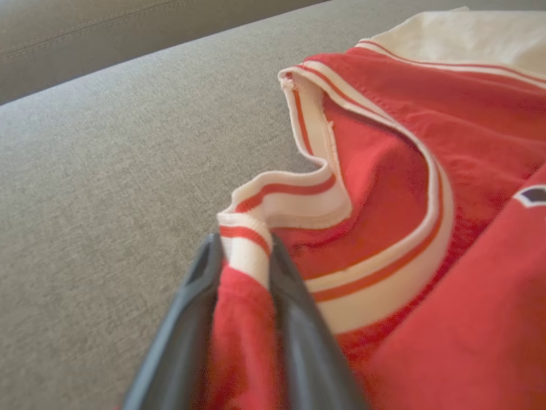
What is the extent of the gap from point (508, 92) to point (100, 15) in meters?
0.41

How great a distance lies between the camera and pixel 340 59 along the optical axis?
17.9 cm

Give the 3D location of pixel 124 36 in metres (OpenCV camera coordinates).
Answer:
(-0.186, -0.214, 0.322)

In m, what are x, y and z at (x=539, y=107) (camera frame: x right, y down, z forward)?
(0.158, -0.058, 0.174)

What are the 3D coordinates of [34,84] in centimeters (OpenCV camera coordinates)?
(-28.3, -14.4, 29.1)

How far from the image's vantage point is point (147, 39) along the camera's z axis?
33.7 cm

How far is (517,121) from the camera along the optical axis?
17.4cm

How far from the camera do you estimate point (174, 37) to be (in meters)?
0.35

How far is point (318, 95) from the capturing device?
0.17 metres

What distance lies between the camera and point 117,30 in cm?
31.6

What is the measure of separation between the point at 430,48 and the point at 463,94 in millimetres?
56

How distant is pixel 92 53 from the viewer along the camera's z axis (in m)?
0.31

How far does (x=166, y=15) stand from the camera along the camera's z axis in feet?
1.12

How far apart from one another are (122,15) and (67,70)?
0.10m

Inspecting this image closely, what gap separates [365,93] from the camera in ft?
0.56
